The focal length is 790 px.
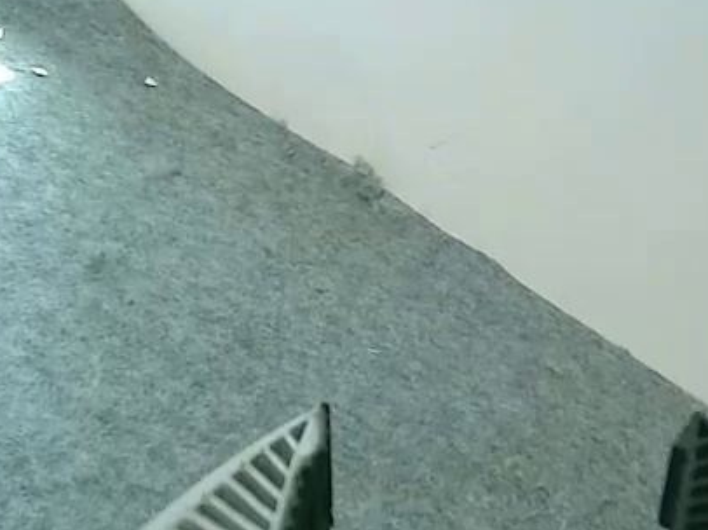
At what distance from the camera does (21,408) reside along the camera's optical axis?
292 millimetres

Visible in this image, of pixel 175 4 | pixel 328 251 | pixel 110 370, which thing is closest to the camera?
pixel 110 370

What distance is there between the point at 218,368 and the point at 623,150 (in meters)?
0.269

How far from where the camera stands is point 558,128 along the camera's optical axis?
18.48 inches

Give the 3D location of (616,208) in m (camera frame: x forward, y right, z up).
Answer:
(0.471, 0.159, 0.035)

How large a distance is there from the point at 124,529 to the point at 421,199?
324mm

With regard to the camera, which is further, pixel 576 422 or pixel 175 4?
pixel 175 4

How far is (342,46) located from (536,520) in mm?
326

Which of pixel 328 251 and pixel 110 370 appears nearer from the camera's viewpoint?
pixel 110 370

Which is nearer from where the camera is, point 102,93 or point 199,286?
point 199,286

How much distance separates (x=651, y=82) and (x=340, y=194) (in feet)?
0.602

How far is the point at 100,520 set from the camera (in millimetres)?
269

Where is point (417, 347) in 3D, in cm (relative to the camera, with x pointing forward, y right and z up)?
(38.6, 3.1, -4.1)

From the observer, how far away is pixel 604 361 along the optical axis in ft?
1.408

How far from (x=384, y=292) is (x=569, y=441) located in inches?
4.73

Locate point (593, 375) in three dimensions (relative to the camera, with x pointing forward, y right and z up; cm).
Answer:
(41.7, 13.0, -6.0)

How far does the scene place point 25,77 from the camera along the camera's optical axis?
0.438 m

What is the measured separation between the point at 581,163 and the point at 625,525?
220mm

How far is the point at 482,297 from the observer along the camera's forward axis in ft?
1.428

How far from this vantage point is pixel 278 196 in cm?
43.8

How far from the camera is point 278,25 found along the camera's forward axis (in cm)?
53.8

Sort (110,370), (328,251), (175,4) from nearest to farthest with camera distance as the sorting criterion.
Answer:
(110,370), (328,251), (175,4)

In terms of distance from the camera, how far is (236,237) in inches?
15.76
